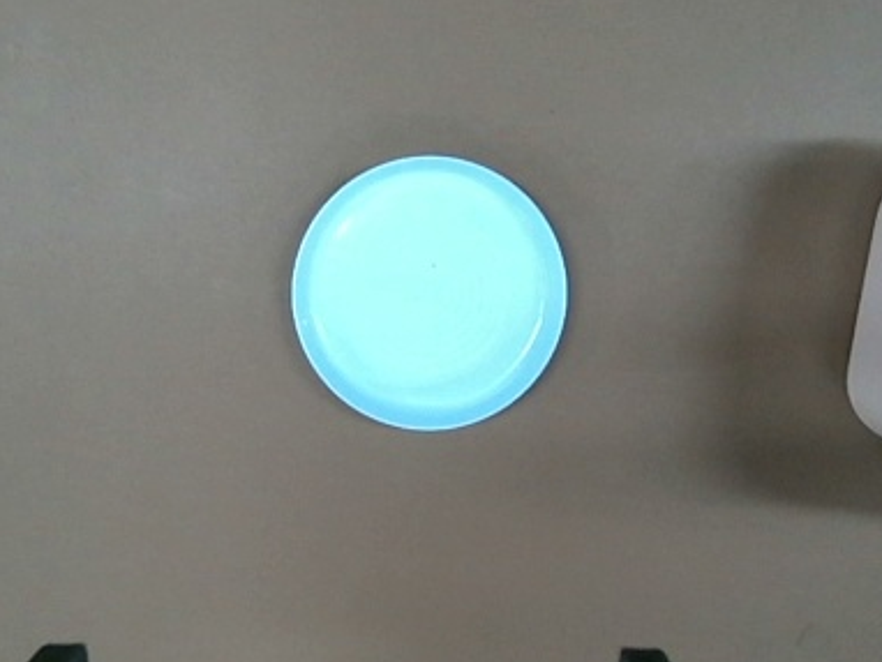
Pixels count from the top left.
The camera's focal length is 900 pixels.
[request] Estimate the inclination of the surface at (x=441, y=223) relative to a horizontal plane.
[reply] 3 deg.
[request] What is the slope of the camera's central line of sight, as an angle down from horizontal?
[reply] 84 deg.
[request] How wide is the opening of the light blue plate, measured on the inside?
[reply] 6.6 inches.
